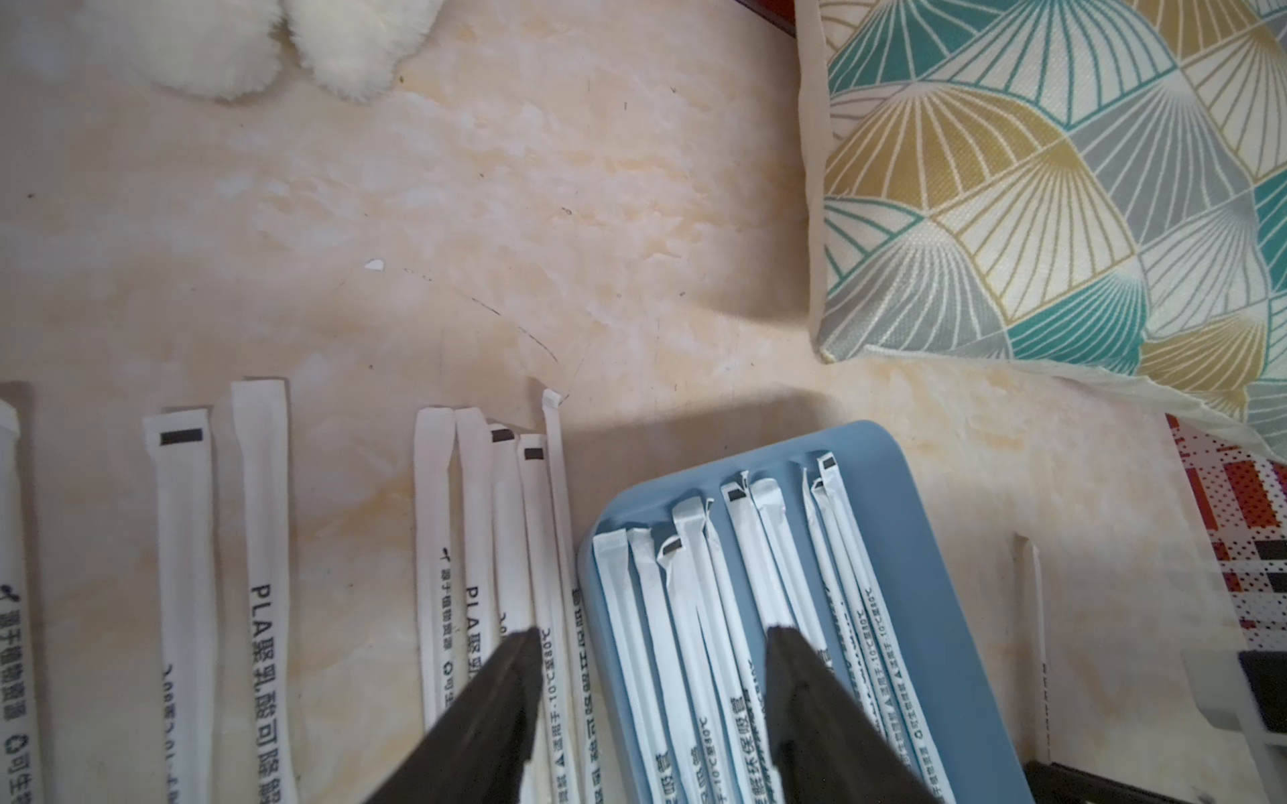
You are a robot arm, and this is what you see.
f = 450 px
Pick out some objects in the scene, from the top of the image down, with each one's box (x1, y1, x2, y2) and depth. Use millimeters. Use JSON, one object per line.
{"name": "fan-patterned fabric cushion", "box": [797, 0, 1287, 457], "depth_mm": 205}
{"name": "white fluffy slipper", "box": [286, 0, 443, 102], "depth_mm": 198}
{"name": "white fluffy slipper", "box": [88, 0, 282, 99], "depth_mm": 162}
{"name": "blue plastic tray", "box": [578, 421, 1032, 804], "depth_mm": 248}

